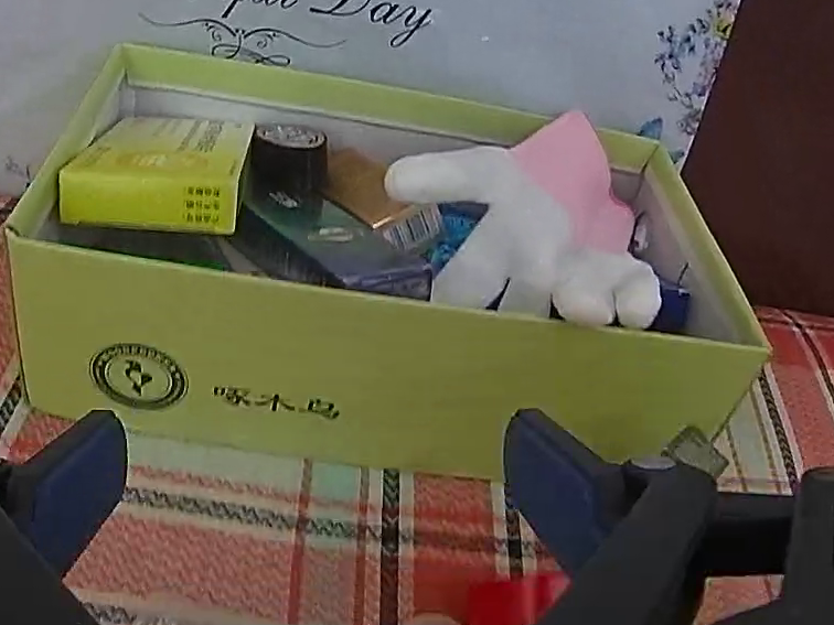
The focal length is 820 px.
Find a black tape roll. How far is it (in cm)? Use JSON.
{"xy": [291, 153], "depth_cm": 36.0}
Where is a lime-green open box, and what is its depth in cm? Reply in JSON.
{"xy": [383, 383], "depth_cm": 27.9}
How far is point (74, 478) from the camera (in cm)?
11.1
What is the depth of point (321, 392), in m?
0.284
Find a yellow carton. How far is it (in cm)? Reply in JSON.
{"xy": [158, 172], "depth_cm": 29.0}
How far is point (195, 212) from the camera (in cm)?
28.9
